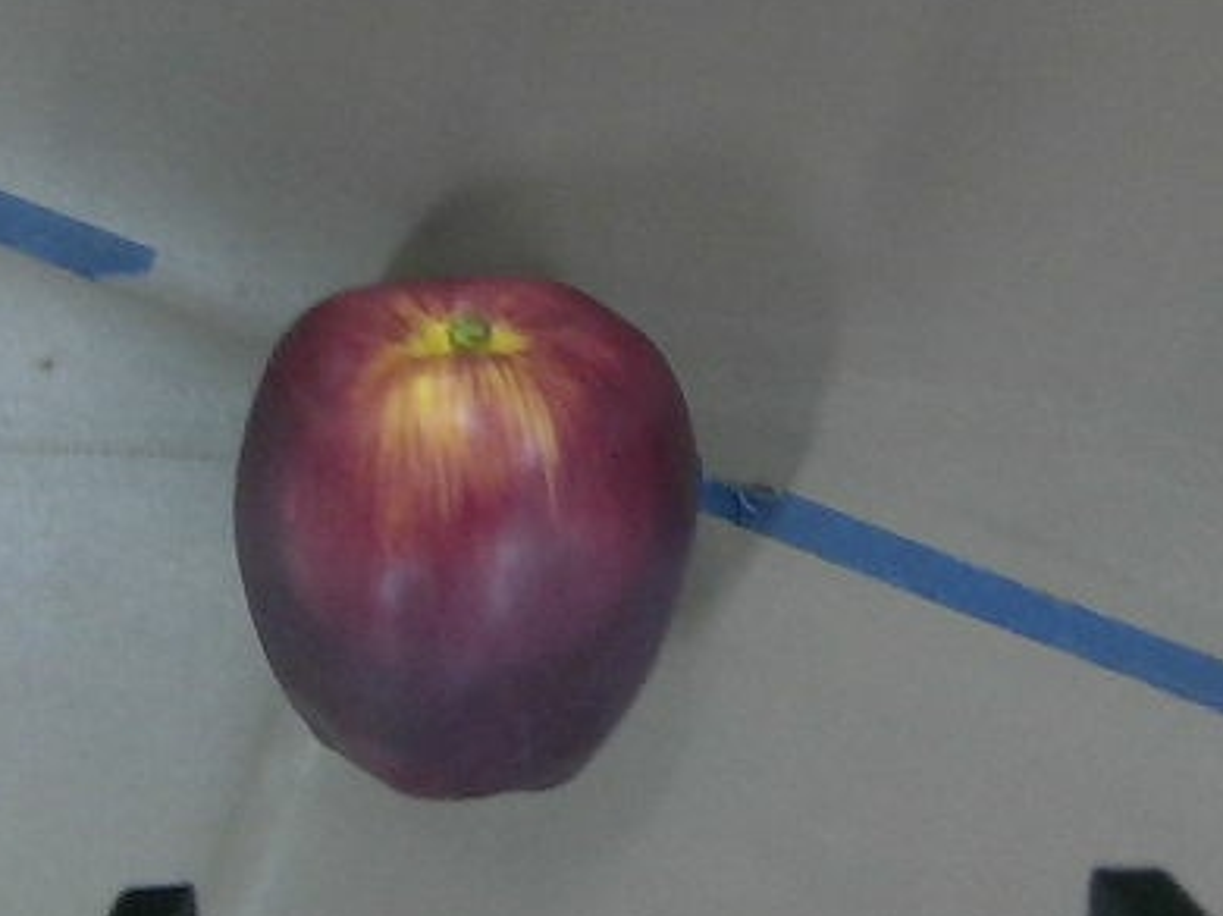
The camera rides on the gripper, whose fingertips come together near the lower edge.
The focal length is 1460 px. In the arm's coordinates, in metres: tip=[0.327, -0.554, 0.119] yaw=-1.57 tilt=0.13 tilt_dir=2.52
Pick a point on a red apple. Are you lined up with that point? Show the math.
Red apple: pixel (468, 478)
Where the gripper would land: (635, 665)
Gap right in the picture ≈ -0.024 m
Gap up in the picture ≈ 0.033 m
Picture right, in the arm's axes = (cos(yaw), sin(yaw)) = (cos(-1.57), sin(-1.57)) = (0.001, -1.000)
Picture up, in the arm's axes = (-sin(yaw), cos(yaw)) = (1.000, 0.001)
Move = gap right × picture right + gap up × picture up = -0.024 × (0.001, -1.000) + 0.033 × (1.000, 0.001) = (0.033, 0.024) m
New position = tip + move = (0.327, -0.554) + (0.033, 0.024) = (0.360, -0.530) m
Length of the move = √(0.033² + 0.024²) = 0.041 m
Lined up (within 0.02 m)? 0.041 ≥ 0.02, so no
